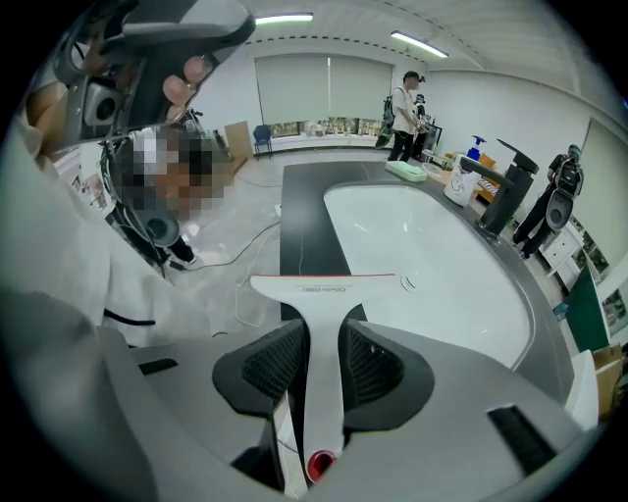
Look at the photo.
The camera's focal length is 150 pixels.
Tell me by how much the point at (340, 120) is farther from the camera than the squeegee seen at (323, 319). 10.0 feet
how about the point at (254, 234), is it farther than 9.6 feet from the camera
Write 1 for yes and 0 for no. 0
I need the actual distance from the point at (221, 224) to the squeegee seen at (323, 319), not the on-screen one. 5.9 feet
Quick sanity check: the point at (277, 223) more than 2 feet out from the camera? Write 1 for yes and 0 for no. 1
